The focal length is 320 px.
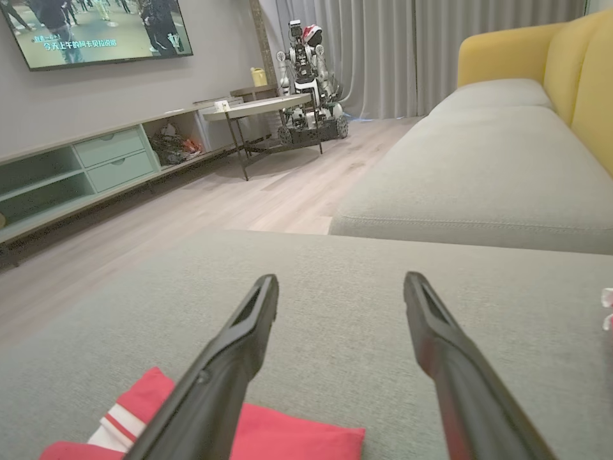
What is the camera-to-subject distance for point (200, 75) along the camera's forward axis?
2.875m

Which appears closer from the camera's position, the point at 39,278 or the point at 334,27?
the point at 39,278

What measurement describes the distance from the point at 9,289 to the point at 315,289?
185.5 cm

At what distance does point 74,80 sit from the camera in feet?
6.951

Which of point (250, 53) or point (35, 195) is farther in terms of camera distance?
point (250, 53)

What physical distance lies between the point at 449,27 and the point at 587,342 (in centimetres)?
344.2

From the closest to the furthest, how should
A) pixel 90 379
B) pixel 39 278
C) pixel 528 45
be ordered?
pixel 90 379, pixel 39 278, pixel 528 45

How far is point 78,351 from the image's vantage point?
380 millimetres

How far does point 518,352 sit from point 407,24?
356.0 centimetres

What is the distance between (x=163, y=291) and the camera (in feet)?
1.492

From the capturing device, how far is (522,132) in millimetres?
830

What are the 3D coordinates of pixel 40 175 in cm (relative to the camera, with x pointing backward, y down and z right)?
(-200.6, -32.9, -159.5)

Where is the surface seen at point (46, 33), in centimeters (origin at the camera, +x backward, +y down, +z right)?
(-190.6, -114.8, -151.4)

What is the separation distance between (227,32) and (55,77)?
1.614 m

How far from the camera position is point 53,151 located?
2029 mm

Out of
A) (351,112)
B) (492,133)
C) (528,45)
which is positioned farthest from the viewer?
(351,112)

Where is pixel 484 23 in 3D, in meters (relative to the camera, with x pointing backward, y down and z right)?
(-2.655, -1.848, 1.596)

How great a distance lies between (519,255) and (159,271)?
20.07 inches

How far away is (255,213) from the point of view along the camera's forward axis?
170.4 centimetres

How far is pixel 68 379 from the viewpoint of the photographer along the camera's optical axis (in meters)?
0.343

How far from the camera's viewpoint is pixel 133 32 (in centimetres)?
231.6

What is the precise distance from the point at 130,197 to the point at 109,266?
3.919 feet

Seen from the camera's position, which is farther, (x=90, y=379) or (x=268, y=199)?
(x=268, y=199)
